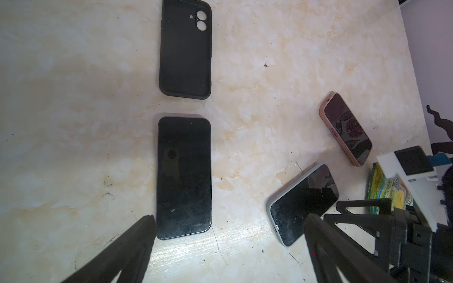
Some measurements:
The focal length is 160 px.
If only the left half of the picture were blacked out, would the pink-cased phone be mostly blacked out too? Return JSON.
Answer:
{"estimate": "no"}
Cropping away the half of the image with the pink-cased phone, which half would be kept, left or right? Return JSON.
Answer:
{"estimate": "left"}
